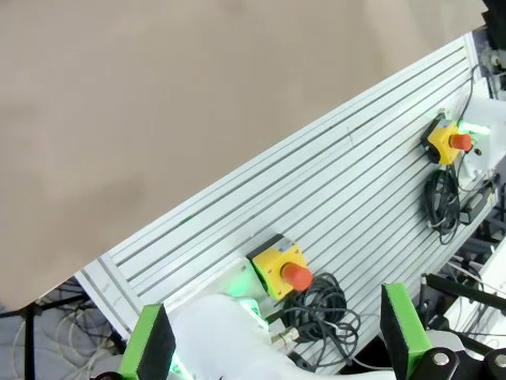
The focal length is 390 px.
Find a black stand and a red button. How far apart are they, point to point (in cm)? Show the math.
Black stand: at (29, 366), depth ≈ 57.6 cm
Red button: at (297, 275), depth ≈ 59.2 cm
Offset across the image ≈ 53.2 cm
Depth offset = 59.2 − 57.6 = 1.6 cm
Total distance = √(offset across the image² + depth offset²) = √(53.2² + 1.6²) = 53.2 cm
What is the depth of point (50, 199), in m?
0.342
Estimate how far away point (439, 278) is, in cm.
73.2
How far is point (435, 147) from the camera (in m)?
0.840
